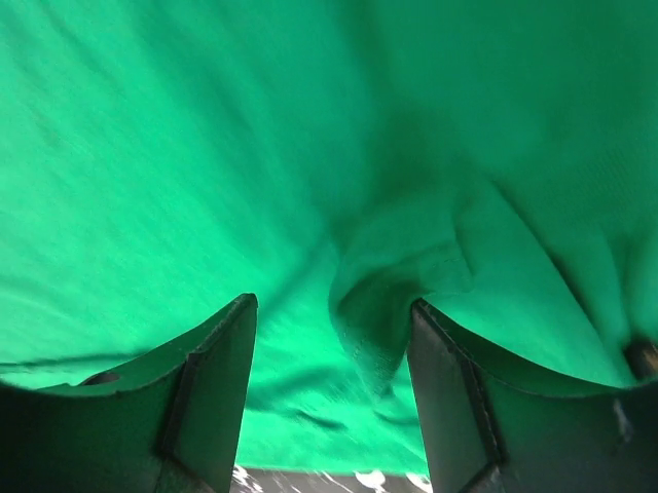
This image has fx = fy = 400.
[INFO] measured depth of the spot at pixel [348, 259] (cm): 14.4
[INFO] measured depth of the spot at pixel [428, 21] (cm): 9.7
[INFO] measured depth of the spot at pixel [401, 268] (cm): 13.3
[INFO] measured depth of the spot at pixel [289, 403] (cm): 22.4
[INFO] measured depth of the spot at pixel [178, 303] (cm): 20.2
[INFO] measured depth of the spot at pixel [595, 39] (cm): 9.0
